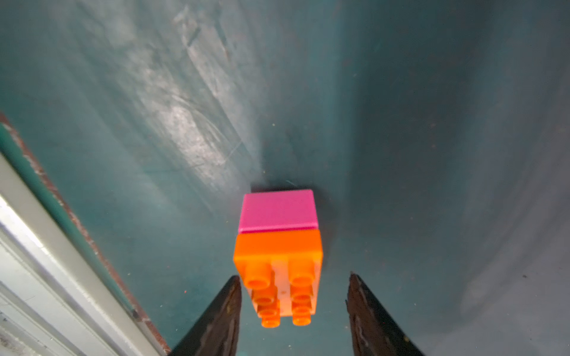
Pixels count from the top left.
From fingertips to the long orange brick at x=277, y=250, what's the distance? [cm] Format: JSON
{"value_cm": 3.7}
